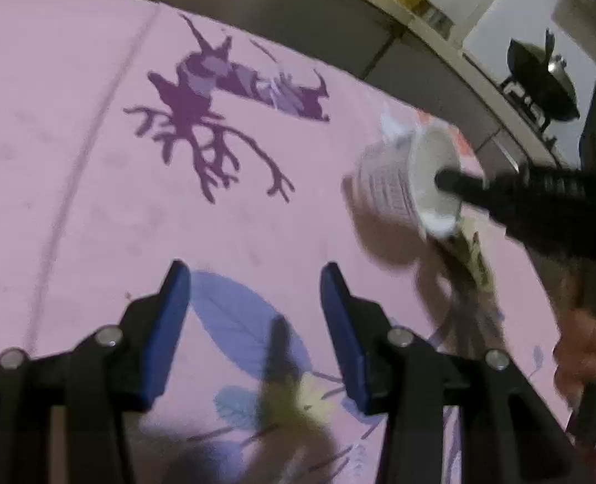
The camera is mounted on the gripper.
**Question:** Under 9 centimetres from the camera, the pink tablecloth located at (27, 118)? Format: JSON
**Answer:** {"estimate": false}

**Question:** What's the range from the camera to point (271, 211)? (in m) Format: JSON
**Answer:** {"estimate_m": 0.192}

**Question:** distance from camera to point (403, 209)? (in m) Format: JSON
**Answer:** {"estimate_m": 0.199}

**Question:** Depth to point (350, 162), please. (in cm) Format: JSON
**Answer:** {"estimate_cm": 27.4}

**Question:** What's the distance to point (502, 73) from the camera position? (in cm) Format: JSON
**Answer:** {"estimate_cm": 103.1}

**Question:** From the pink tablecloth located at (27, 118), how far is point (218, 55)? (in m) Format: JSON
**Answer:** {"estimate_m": 0.184}

